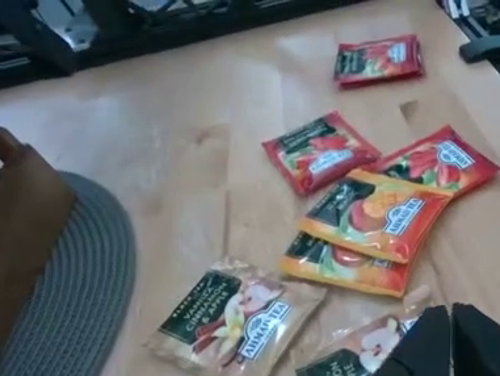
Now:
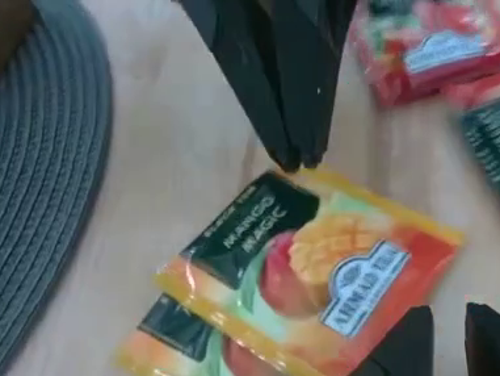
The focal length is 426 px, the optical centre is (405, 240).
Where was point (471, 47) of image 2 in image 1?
[345, 154]
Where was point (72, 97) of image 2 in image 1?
[106, 236]
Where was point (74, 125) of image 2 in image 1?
[110, 250]
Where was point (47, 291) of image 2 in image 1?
[110, 338]
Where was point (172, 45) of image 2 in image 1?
[166, 194]
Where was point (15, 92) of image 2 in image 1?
[68, 242]
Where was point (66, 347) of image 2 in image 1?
[127, 362]
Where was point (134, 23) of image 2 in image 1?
[139, 188]
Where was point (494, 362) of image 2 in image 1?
on the gripper
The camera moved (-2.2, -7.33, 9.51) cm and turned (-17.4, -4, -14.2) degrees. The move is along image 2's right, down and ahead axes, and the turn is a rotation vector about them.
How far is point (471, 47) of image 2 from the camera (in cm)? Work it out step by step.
Match in image 1: (345, 154)
Lens distortion: small
With the camera's turn undone = (345, 154) rotated by (17.4, 4, 14.2) degrees = (412, -2)
Shift in x = 412 - 471 = -59 px
Pixels from centre = 412 - 405 = 7 px
Depth = (focal length * move right - pixels from centre * move ahead) / shift = (426 * (-2.2) - 7 * 9.51) / (-59) = (-937.2 - 66.57) / (-59) = -1003.77 / (-59) = 17.0 cm
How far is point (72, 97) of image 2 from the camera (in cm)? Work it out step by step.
Match in image 1: (106, 236)
Lens distortion: small
With the camera's turn undone = (106, 236) rotated by (17.4, 4, 14.2) degrees = (154, 33)
Shift in x = 154 - 72 = 82 px
Pixels from centre = 154 - 405 = -251 px
Depth = (focal length * move right - pixels from centre * move ahead) / shift = (426 * (-2.2) - (-251) * 9.51) / 82 = (-937.2 - (-2387.01)) / 82 = 1449.81 / 82 = 17.7 cm
